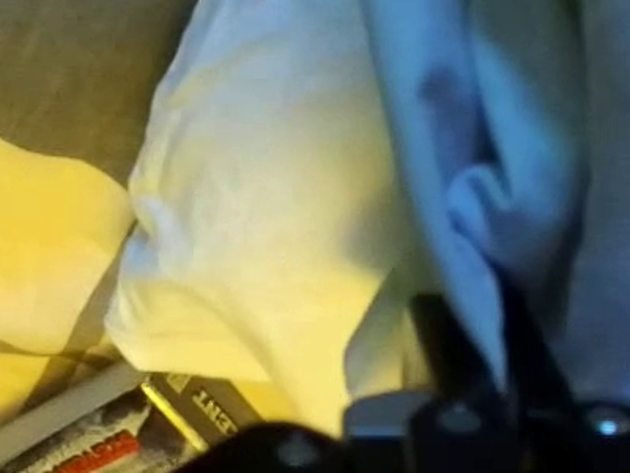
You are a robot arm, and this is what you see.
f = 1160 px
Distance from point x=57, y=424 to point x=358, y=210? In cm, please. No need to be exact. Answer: Approximately 16 cm.
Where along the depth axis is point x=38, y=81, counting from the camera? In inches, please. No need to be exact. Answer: Approximately 11 in.
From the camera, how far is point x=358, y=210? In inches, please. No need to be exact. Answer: Approximately 9 in.
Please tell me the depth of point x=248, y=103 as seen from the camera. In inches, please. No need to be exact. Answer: Approximately 9 in.
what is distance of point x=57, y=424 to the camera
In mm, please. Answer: Approximately 344 mm.
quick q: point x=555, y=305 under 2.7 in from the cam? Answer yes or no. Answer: No.
